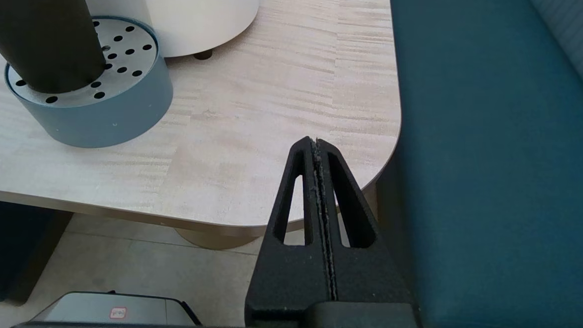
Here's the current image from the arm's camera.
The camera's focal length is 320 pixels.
What's the distance to the spot at pixel (x=162, y=142) from the camera position, in inches? Close to 11.0 inches.
Of the two, the spot at pixel (x=471, y=23) and the dark blue seat at (x=491, y=156), which one is farther back? The spot at pixel (x=471, y=23) is the more distant one.
Roughly how far is the spot at pixel (x=11, y=296) from the spot at pixel (x=572, y=71) in the actual scene, in inches? roughly 63.4 inches
Is the spot at pixel (x=456, y=280) set back farther from the camera than the spot at pixel (x=101, y=28)? yes
For the spot at pixel (x=572, y=71) and the spot at pixel (x=249, y=77), which is farther from the camera? I'd go with the spot at pixel (x=572, y=71).
Camera distance of the spot at pixel (x=11, y=296), in inches? About 33.0 inches.
In the actual world, the dark blue seat at (x=491, y=156) is how far from the spot at pixel (x=471, y=23), in inches? Around 19.5 inches, point to point.
